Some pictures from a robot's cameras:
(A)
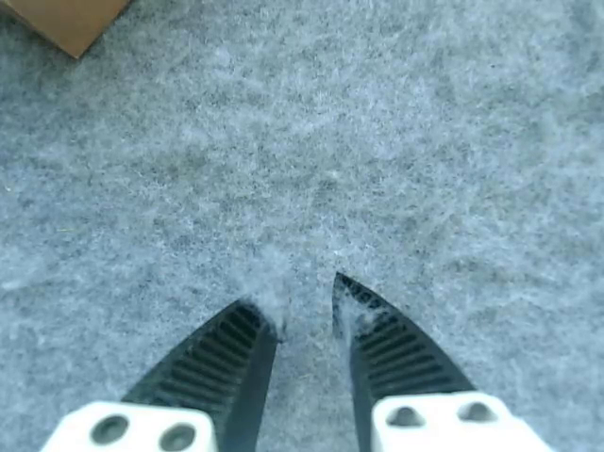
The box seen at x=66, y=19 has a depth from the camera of one hundred thirty-one millimetres.
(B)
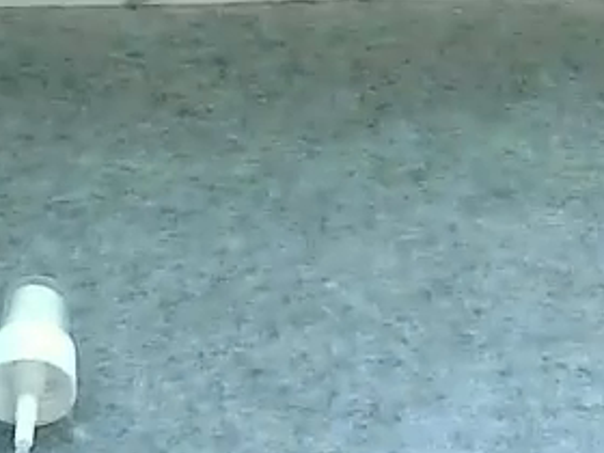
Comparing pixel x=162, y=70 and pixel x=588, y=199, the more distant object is pixel x=162, y=70.
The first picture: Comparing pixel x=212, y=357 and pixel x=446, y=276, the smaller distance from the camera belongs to pixel x=212, y=357.
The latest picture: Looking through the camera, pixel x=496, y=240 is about three hundred sixteen millimetres away.
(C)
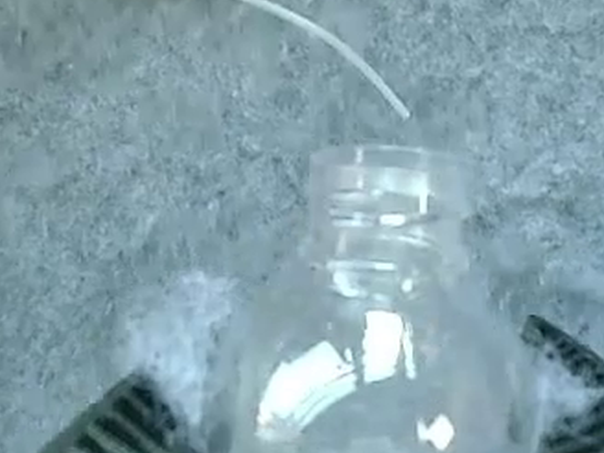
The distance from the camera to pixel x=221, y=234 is three hundred five millimetres.
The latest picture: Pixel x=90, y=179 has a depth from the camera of three hundred twelve millimetres.
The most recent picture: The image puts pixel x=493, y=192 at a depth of two hundred ninety-five millimetres.
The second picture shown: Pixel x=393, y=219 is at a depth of three hundred twenty-four millimetres.
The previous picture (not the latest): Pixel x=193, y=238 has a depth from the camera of three hundred seventeen millimetres.
